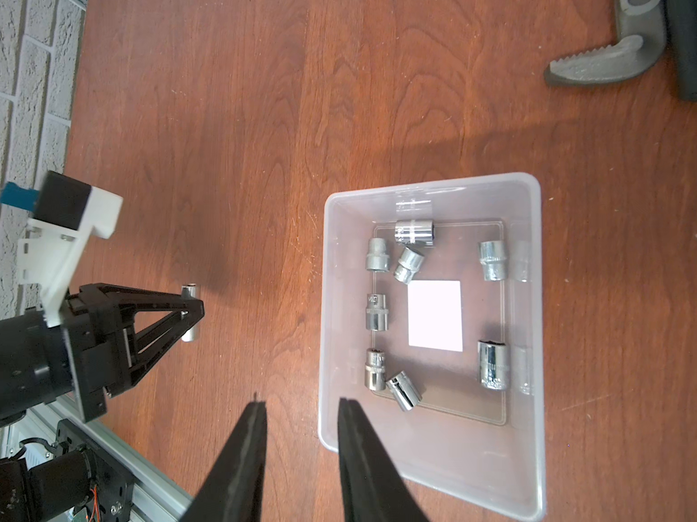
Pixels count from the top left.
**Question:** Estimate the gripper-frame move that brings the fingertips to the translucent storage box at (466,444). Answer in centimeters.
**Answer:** right 10.6 cm, down 10.9 cm, forward 6.2 cm

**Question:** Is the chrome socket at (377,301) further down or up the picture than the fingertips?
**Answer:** up

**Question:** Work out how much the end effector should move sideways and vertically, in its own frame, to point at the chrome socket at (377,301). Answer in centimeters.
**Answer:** right 5.5 cm, down 5.0 cm

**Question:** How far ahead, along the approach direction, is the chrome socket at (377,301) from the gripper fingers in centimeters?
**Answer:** 12.9 cm

